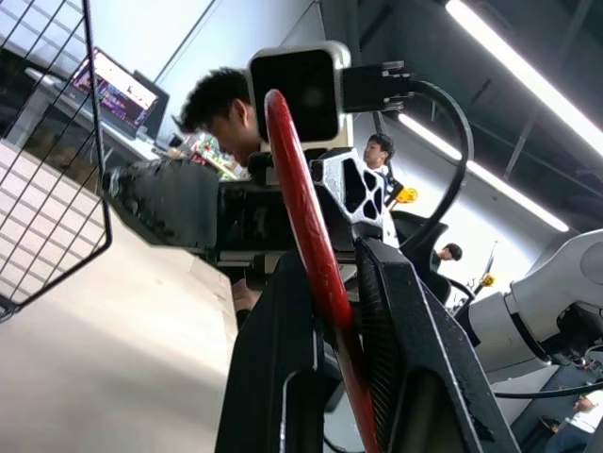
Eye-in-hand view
**Question:** distance from camera to the red blade seen at (311, 255)?
Options: 14.4 cm | 7.1 cm
**Answer:** 7.1 cm

**Question:** distance from camera to point (355, 98)?
Options: 10.2 cm | 16.1 cm
**Answer:** 16.1 cm

**Question:** distance from camera to point (218, 229)?
Options: 15.2 cm | 4.5 cm | 8.2 cm | 28.2 cm
**Answer:** 15.2 cm

**Question:** distance from camera to point (306, 242)?
Options: 4.2 cm | 7.2 cm | 2.4 cm
**Answer:** 7.2 cm

